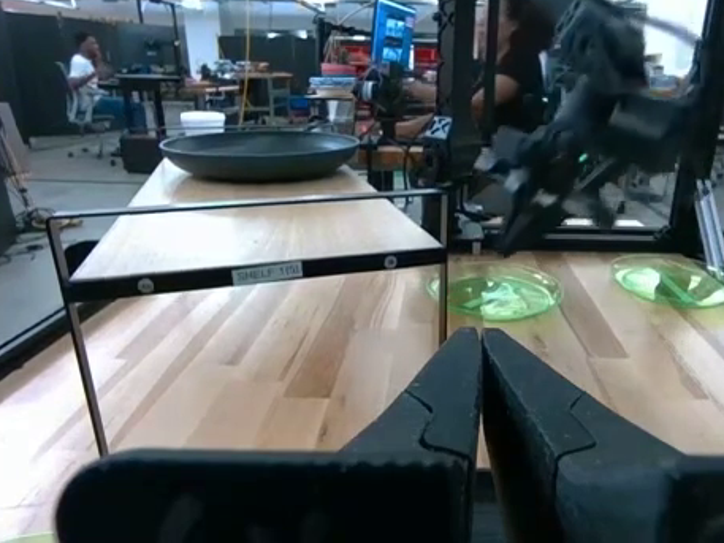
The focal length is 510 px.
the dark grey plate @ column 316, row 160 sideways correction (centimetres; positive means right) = -12
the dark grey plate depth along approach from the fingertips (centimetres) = 36
